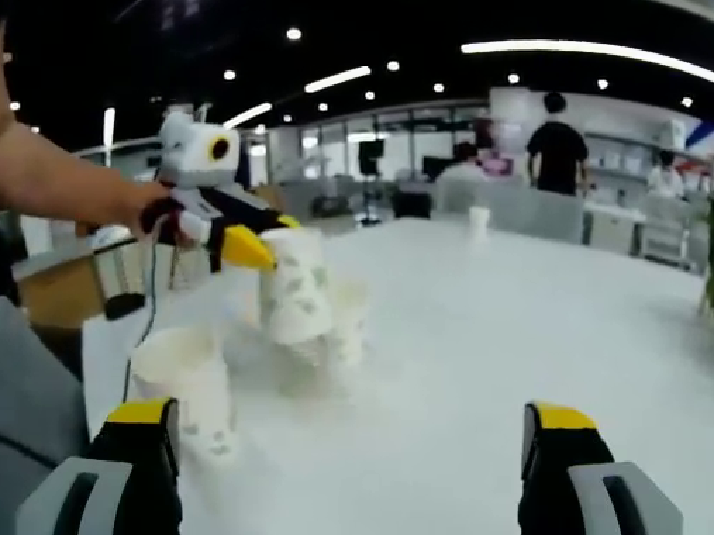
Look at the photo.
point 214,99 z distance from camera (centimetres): 431.2
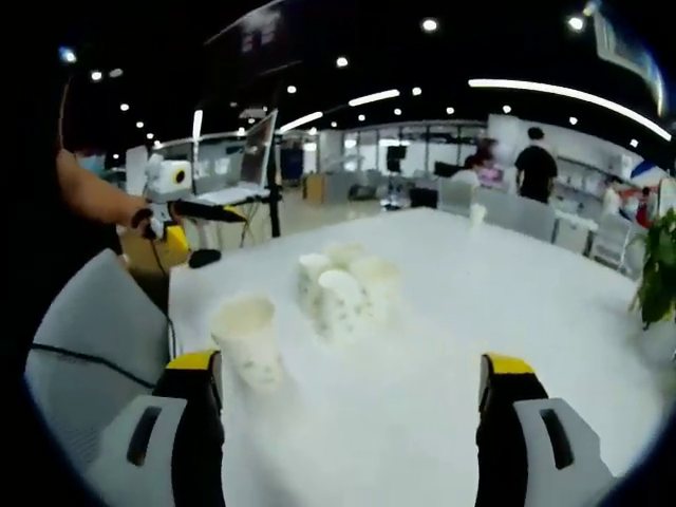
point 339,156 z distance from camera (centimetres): 508.4
